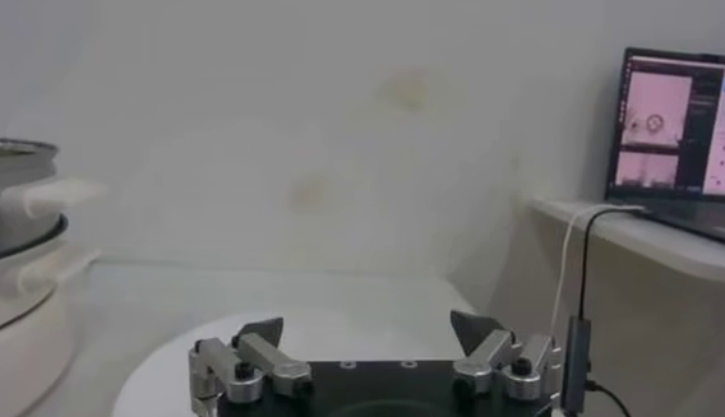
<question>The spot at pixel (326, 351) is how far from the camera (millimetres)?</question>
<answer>477 mm</answer>
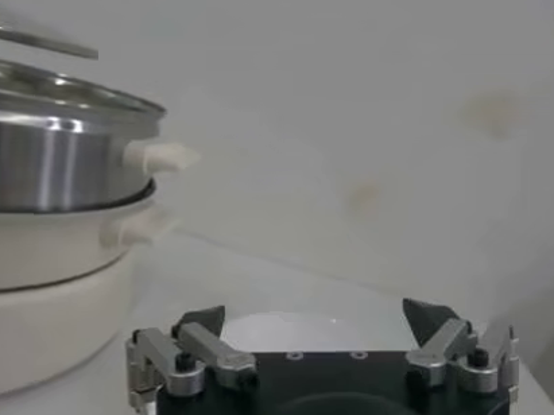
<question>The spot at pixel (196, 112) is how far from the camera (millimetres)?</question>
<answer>734 mm</answer>
